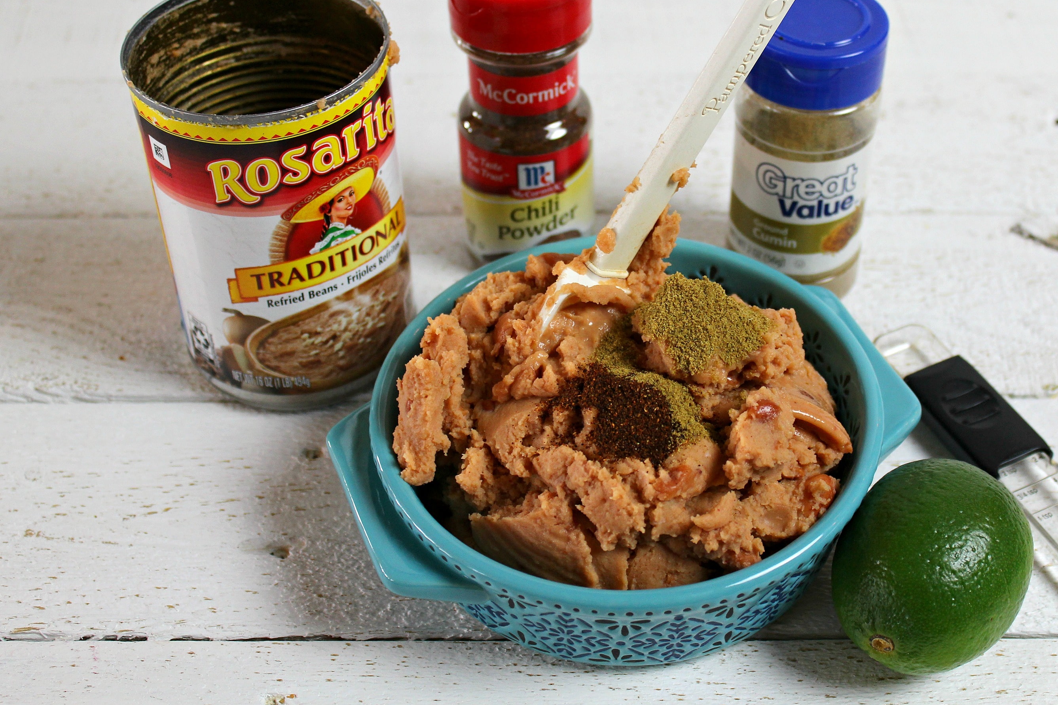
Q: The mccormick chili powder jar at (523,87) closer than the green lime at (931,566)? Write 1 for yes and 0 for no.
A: 0
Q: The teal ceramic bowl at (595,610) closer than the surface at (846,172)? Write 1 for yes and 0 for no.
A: 1
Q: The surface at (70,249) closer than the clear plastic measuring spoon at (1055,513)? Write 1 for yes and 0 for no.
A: 0
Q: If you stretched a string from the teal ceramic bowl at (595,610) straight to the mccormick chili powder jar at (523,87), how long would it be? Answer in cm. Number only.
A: 18.0
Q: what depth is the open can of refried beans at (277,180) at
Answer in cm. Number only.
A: 48.2
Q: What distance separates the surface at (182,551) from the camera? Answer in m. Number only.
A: 0.504
